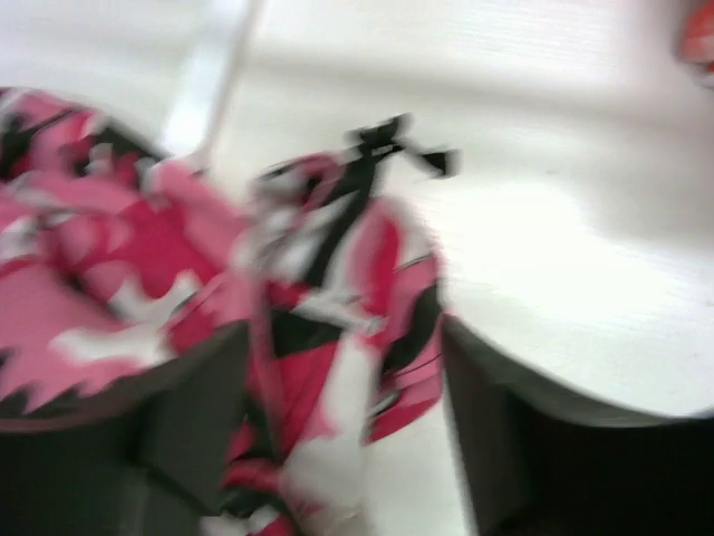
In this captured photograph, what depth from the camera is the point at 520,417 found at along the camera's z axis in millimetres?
72

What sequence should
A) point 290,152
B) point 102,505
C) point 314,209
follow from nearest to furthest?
1. point 102,505
2. point 314,209
3. point 290,152

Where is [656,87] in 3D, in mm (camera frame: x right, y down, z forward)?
(197, -121, 289)

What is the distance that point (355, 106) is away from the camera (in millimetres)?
310

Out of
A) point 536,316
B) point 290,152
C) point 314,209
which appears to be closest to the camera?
point 314,209

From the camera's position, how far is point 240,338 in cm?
13.5

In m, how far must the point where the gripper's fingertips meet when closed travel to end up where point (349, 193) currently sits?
0.071

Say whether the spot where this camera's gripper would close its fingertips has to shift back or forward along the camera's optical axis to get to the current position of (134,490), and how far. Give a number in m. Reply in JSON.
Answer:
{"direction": "back", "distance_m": 0.077}

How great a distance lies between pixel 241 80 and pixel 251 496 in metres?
0.276

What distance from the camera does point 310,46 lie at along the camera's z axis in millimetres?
321

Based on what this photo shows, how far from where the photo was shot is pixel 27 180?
0.958 ft

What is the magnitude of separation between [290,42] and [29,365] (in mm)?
265

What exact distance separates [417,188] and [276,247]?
5.38 inches

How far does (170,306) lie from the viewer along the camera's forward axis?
0.918 ft

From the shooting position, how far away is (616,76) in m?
0.293

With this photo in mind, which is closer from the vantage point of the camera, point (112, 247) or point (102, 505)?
point (102, 505)

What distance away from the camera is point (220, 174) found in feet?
1.023

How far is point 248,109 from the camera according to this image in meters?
0.318

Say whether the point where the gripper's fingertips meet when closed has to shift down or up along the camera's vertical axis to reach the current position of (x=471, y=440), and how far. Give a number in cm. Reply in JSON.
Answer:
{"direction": "down", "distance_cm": 2.1}

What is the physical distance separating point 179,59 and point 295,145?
0.390ft

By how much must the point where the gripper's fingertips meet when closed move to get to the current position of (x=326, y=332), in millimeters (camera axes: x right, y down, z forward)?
(-9, 8, 45)

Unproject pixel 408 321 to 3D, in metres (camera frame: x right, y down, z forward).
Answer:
(0.025, 0.025, 0.220)

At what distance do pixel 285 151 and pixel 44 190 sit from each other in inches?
6.40

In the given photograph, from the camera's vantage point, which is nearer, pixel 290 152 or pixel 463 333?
pixel 463 333

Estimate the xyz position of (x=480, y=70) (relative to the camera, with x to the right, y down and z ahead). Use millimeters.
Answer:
(84, -139, 304)

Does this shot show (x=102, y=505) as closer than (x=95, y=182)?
Yes

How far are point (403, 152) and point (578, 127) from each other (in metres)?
0.117
